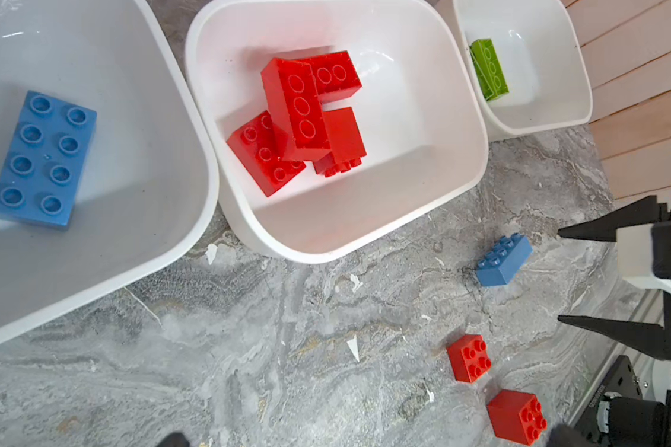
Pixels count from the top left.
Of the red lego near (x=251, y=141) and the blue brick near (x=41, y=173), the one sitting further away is the red lego.
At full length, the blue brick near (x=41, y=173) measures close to 64 mm.
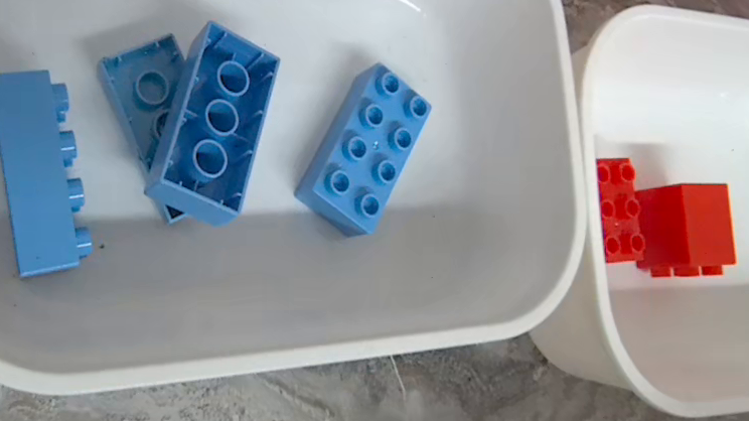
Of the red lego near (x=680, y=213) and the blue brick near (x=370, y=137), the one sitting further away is the red lego.
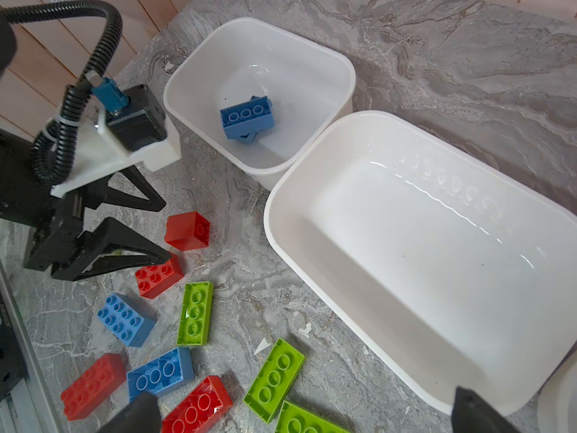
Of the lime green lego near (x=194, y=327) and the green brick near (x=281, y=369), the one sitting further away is the lime green lego.
